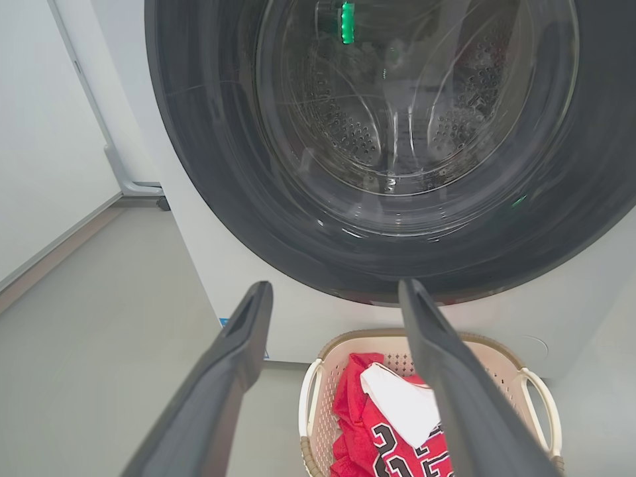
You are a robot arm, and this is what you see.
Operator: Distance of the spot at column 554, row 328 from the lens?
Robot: The spot at column 554, row 328 sits about 434 mm away.
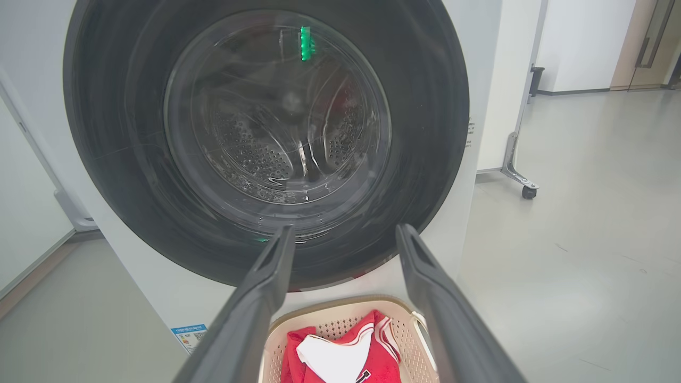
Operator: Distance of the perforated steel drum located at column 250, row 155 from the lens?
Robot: The perforated steel drum located at column 250, row 155 sits about 414 mm away.
